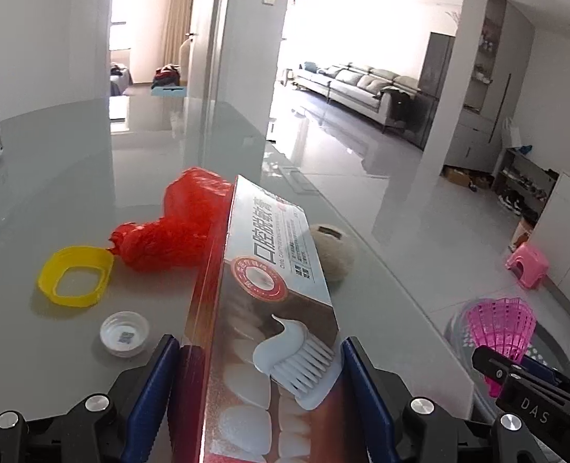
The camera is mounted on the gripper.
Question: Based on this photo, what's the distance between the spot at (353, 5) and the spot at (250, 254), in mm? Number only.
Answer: 6970

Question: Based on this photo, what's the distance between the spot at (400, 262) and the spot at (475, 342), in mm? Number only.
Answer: 1655

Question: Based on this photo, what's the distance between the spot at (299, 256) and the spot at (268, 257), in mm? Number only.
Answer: 19

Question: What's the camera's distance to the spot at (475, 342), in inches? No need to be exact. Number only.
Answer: 8

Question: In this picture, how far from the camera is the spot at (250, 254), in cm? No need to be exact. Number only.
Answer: 13

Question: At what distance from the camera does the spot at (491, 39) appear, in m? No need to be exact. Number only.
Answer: 2.62

